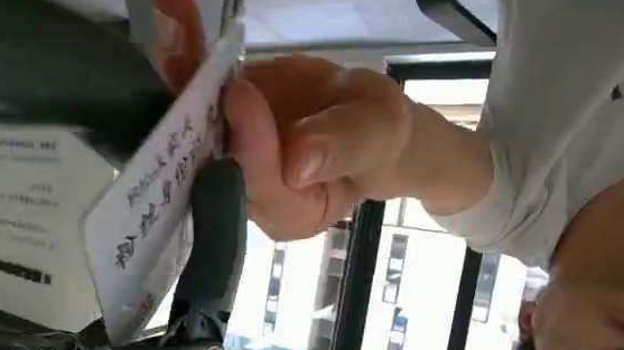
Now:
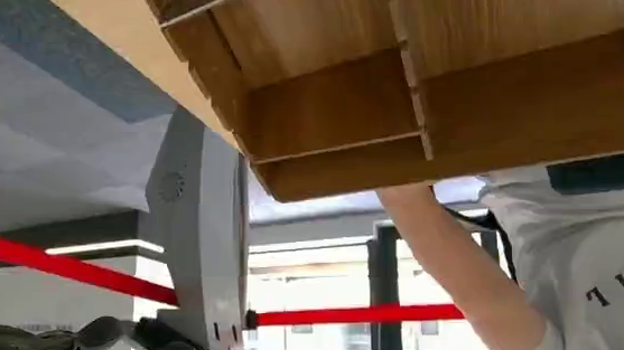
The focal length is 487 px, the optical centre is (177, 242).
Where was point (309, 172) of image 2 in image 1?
out of view
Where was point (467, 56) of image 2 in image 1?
out of view
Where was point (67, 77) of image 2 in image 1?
out of view
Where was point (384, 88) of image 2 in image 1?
out of view
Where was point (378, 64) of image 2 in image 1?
out of view
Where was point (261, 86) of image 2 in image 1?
out of view
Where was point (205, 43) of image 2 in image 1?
out of view
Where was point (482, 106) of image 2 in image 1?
out of view
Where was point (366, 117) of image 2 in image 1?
out of view
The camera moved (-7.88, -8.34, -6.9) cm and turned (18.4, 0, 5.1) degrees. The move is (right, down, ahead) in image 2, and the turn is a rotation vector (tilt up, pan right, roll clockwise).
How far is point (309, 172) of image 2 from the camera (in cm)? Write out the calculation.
Match in image 1: out of view, so can't triangulate
Estimated depth ≈ 30.3 cm
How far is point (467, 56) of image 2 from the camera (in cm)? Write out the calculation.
Match in image 1: out of view, so can't triangulate
Estimated depth ≈ 25.6 cm
